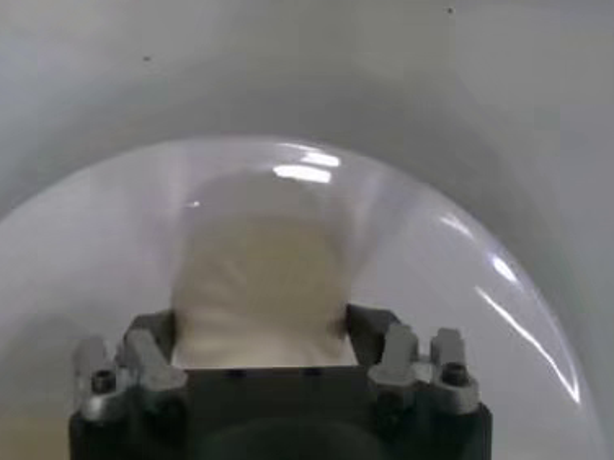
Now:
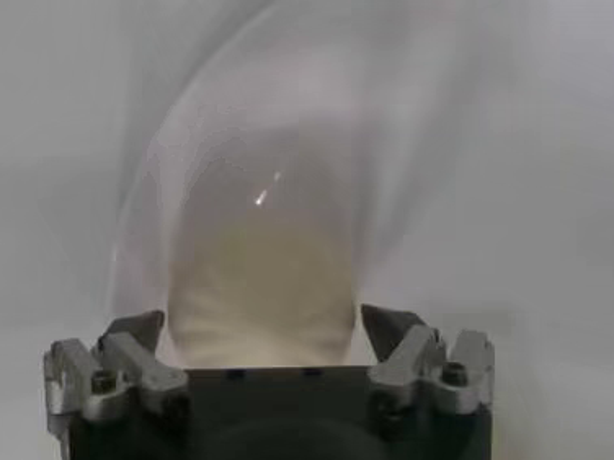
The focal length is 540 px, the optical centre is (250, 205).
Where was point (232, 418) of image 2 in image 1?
on the gripper
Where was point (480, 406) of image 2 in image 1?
on the gripper
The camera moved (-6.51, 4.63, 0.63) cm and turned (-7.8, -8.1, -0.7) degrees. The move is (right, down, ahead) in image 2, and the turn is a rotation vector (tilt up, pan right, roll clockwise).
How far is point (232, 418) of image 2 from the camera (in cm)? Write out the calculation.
In image 1: it moves with the camera, so can't triangulate
Estimated depth ≈ 14.7 cm
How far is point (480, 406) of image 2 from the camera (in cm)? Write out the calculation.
In image 1: it moves with the camera, so can't triangulate
Estimated depth ≈ 15.0 cm
